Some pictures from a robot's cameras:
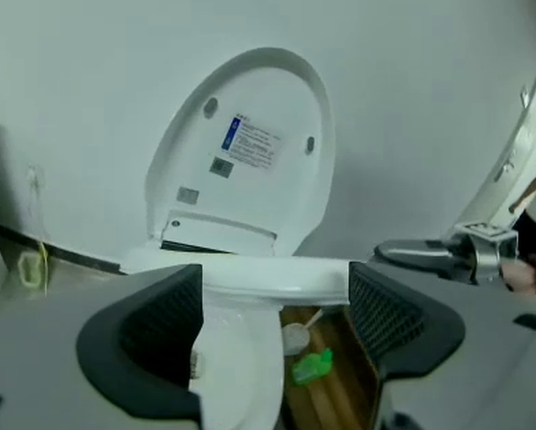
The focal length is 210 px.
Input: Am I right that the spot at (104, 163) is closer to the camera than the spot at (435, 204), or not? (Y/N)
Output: Y.
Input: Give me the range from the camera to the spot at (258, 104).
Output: 44 cm.
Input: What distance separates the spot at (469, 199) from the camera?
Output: 119 cm.
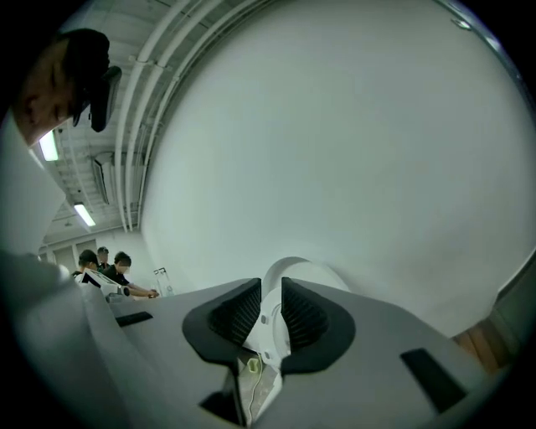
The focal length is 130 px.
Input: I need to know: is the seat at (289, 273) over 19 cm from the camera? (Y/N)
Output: Y.
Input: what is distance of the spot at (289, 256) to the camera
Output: 41 cm.
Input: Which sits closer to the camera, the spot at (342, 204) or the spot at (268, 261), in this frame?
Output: The spot at (342, 204).
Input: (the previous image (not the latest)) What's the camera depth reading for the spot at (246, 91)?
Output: 42 cm.
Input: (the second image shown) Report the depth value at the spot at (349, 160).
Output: 32 cm.
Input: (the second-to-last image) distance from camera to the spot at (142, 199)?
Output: 61 cm.
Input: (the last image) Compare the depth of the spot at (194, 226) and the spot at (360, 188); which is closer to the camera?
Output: The spot at (360, 188).
